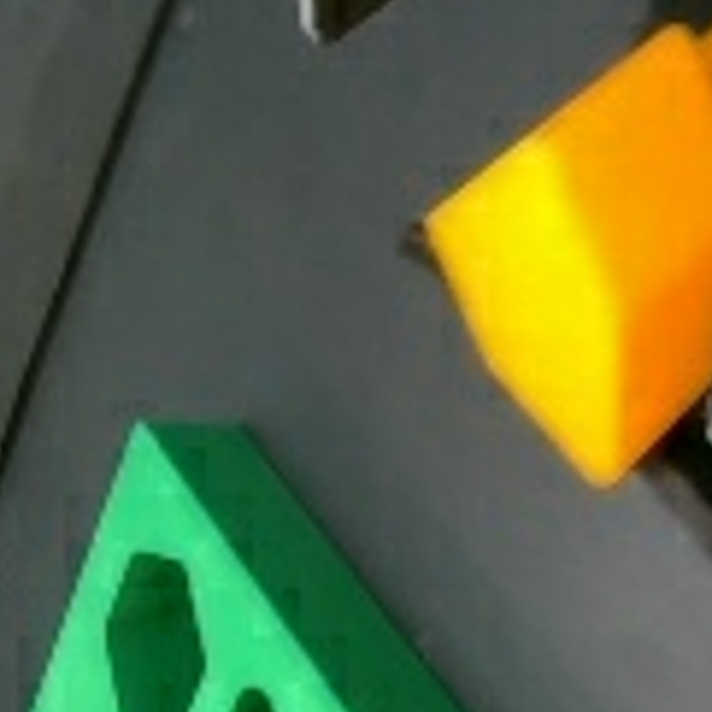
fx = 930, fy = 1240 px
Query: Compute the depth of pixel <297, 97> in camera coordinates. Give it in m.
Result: Around 0.373 m.
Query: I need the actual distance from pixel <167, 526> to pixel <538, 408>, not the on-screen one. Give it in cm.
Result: Just about 16.3 cm.
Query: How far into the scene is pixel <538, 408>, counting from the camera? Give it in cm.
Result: Somewhere near 21.4 cm.
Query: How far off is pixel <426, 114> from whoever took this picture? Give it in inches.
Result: Estimated at 13.1 in.
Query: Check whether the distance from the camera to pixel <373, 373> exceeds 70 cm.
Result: No
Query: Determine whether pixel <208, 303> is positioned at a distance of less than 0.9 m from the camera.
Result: Yes
